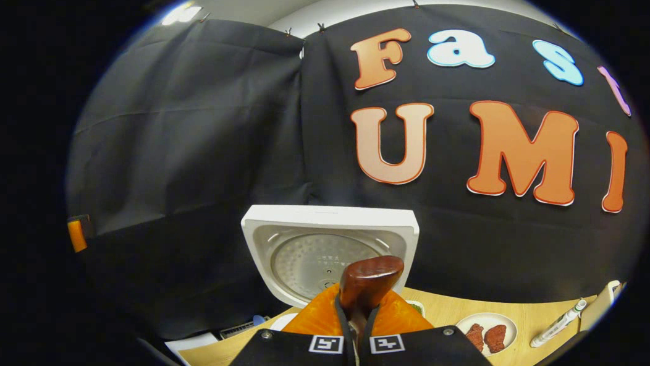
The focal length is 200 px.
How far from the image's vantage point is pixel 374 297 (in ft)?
0.279

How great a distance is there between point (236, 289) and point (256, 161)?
2.360 ft

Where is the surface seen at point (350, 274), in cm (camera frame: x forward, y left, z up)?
(8.6, -1.1, -5.0)

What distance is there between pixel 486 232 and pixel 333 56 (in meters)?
1.026

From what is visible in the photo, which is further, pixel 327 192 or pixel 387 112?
pixel 327 192

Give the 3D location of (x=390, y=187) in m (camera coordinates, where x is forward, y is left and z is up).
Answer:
(0.654, -0.224, -0.015)

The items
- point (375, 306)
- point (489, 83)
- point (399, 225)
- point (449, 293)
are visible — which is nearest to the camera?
point (375, 306)

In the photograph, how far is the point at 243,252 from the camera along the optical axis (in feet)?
2.765

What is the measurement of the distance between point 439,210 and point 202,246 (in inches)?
36.87

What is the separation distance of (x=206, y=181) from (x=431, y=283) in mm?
988

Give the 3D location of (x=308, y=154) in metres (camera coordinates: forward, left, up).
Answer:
(1.003, 0.089, 0.165)

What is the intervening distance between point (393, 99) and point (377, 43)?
1.067 feet

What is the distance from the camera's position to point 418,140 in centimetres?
55.1

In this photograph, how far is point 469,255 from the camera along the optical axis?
0.448 meters

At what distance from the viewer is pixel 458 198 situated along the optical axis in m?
0.475

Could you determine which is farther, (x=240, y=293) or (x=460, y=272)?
(x=240, y=293)

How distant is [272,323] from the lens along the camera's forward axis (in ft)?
1.380

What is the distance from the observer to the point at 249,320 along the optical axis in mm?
809

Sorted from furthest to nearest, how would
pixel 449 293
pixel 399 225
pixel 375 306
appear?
1. pixel 449 293
2. pixel 399 225
3. pixel 375 306

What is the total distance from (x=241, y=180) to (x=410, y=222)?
80.6 centimetres

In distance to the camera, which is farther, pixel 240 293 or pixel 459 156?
pixel 240 293

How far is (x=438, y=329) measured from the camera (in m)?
0.053

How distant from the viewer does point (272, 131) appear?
3.072 feet
